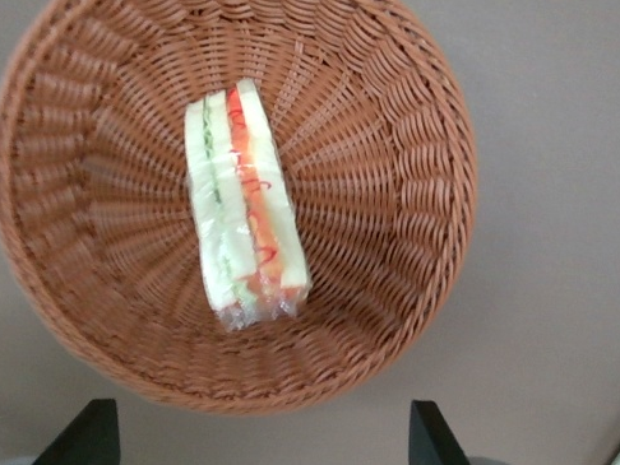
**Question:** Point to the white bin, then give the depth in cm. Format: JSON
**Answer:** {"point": null, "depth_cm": null}

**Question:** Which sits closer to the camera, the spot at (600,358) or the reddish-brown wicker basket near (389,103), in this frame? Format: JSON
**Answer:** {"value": "reddish-brown wicker basket near (389,103)"}

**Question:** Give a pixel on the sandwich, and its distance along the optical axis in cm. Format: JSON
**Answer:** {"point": [240, 212], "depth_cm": 26.1}

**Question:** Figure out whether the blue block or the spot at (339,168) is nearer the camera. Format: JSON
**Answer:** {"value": null}

